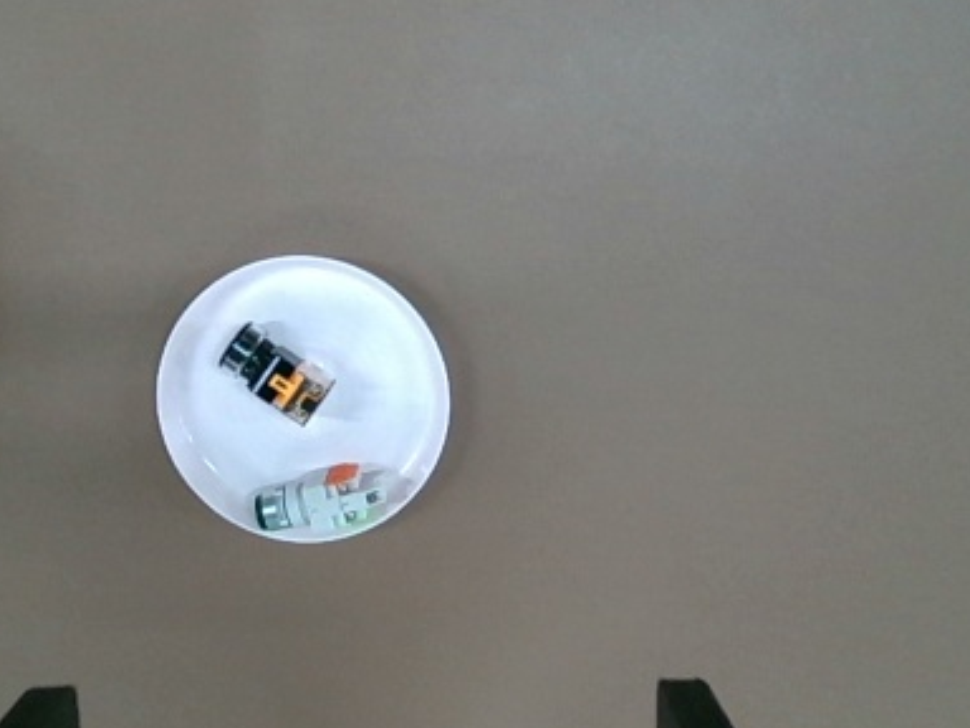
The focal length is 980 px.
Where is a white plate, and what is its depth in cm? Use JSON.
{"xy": [334, 314], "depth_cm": 61.3}
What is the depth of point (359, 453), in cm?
63.0
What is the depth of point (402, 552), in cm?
64.8
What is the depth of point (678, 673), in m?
0.658
